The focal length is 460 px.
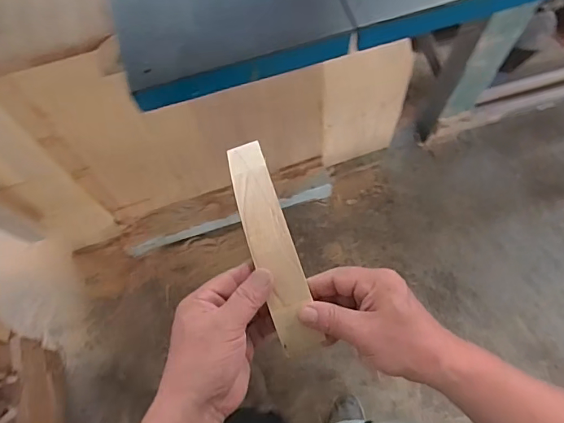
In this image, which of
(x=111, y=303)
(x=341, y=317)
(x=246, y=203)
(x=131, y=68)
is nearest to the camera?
(x=341, y=317)

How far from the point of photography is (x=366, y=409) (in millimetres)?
1271

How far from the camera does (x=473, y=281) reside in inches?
55.41

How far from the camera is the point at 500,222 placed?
1.463 meters

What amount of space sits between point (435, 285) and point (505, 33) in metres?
0.710

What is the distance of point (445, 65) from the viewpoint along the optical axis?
4.259ft

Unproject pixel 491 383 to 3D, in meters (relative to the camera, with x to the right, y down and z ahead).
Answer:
(0.159, 0.131, 0.351)

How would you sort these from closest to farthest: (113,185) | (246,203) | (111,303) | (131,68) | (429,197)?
(246,203), (131,68), (113,185), (111,303), (429,197)

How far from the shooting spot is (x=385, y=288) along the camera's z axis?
1.265ft

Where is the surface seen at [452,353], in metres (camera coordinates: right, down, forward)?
(0.132, 0.110, 0.360)

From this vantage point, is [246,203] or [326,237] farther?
[326,237]

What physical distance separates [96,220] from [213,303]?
107.3 cm

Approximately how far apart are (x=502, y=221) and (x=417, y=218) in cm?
26.0

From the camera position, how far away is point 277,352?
136.6 centimetres

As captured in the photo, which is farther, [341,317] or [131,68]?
[131,68]

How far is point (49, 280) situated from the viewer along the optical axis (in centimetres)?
138.4

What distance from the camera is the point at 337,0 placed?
683 mm

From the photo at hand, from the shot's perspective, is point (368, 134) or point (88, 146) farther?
point (368, 134)

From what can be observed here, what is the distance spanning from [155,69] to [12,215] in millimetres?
678

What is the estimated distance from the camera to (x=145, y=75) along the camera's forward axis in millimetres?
639

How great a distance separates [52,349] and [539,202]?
155.0cm

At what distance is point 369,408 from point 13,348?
924mm

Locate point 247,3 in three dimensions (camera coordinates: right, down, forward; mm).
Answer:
(-50, -301, 668)
